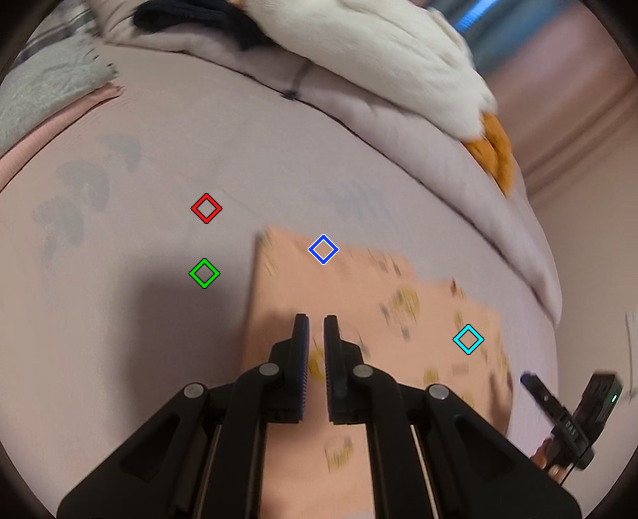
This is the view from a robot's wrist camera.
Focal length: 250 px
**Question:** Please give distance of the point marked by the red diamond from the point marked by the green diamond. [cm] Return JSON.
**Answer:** {"estimate_cm": 5.6}

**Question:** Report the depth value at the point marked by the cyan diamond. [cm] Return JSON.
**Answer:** {"estimate_cm": 25.5}

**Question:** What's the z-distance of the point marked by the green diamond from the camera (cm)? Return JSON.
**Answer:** {"estimate_cm": 15.5}

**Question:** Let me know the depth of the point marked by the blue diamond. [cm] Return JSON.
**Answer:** {"estimate_cm": 19.9}

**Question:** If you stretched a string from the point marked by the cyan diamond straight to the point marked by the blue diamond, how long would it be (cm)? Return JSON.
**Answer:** {"estimate_cm": 21.9}

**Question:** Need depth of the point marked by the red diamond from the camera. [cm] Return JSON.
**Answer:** {"estimate_cm": 17.6}

